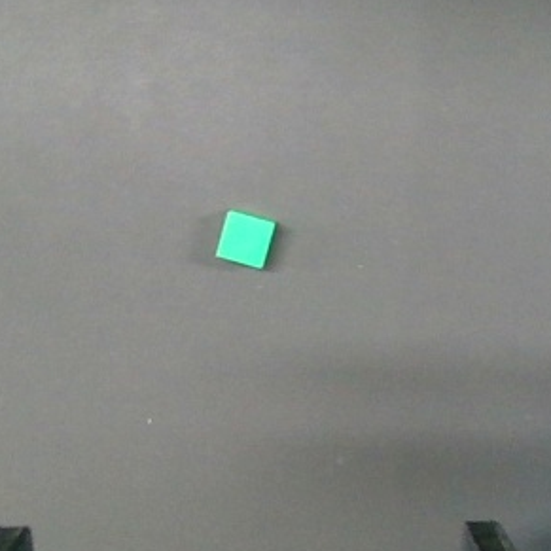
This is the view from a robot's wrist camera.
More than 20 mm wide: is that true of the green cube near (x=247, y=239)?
yes
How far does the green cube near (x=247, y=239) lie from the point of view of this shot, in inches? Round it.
22 in
